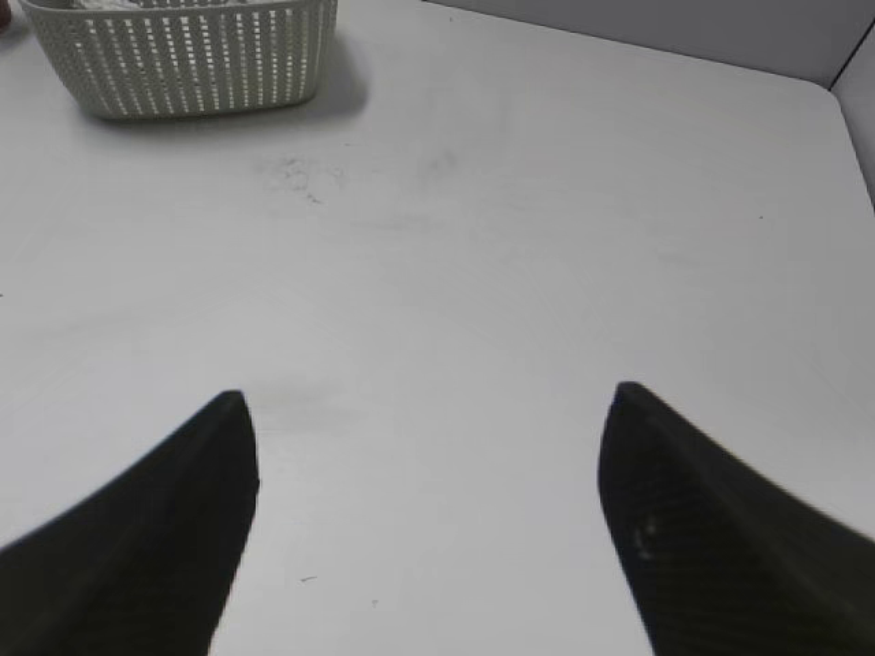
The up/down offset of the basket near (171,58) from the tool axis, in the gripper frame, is 3.6 cm up.
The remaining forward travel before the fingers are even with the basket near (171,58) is 37.3 cm.
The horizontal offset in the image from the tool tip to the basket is 16.4 cm to the left.
